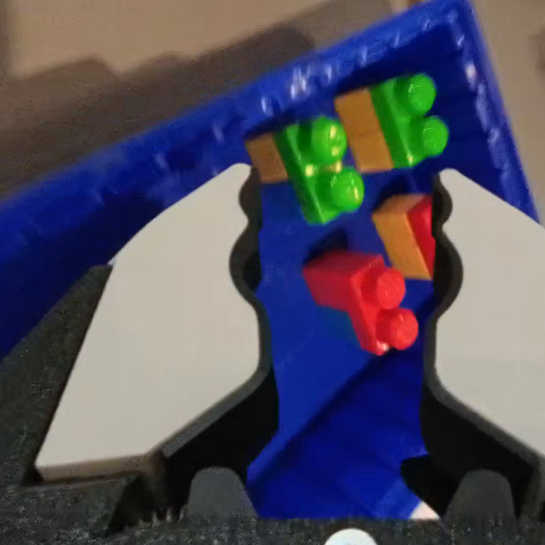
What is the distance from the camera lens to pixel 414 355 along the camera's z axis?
17.37 inches

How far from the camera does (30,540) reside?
2.45 inches

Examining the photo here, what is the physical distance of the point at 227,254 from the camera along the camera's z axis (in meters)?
0.10

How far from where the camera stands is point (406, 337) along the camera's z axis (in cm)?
34.4

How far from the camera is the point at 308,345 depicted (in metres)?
0.40

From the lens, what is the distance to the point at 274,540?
2.13 inches

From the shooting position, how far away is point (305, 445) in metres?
0.40
